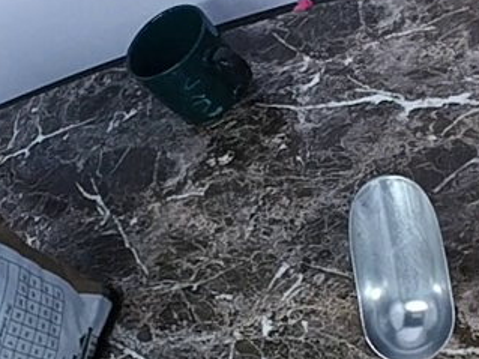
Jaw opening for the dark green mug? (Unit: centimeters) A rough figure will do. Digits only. 8
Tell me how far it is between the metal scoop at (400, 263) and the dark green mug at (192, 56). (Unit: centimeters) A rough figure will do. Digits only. 25
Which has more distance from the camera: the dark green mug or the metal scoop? dark green mug
